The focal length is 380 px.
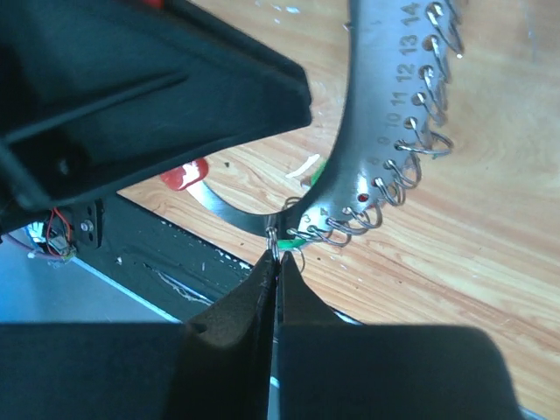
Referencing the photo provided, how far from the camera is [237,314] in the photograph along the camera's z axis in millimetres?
83

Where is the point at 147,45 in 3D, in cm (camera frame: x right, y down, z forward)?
(-3.2, -4.0, 9.2)

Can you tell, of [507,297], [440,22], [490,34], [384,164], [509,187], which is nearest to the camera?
[440,22]

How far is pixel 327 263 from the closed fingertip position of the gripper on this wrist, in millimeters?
166

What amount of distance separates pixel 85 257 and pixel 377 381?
50.7 cm

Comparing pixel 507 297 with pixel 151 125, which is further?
pixel 507 297

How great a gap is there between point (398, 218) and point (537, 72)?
11.9 centimetres

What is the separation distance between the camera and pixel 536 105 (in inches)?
7.93

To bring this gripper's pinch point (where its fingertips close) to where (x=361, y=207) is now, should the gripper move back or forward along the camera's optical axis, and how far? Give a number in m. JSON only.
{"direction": "back", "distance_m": 0.023}

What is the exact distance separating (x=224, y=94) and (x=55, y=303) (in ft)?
1.913

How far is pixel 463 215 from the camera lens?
0.243 metres

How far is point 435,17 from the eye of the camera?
0.308ft

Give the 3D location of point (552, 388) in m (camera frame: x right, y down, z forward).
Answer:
(0.194, 0.128, 0.259)

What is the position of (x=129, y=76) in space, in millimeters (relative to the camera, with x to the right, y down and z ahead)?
(-38, -34, 96)

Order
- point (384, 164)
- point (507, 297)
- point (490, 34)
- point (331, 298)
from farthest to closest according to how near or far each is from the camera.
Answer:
point (331, 298) > point (507, 297) > point (490, 34) > point (384, 164)

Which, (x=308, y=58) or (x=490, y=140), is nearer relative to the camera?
(x=490, y=140)

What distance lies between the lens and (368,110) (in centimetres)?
11.1

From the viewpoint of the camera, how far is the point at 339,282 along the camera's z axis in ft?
1.018

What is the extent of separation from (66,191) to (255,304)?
64 mm

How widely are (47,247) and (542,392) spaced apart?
1.816ft

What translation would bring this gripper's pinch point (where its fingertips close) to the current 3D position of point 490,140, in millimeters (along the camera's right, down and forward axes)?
(126, -60, 69)

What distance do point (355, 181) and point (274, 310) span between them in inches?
1.99

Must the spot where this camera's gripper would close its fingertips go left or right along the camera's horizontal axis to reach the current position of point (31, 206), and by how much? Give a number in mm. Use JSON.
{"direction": "left", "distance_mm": 69}

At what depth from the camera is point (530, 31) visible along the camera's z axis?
19.1 cm

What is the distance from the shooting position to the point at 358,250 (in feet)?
0.952

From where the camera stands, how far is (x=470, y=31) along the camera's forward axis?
20.3cm
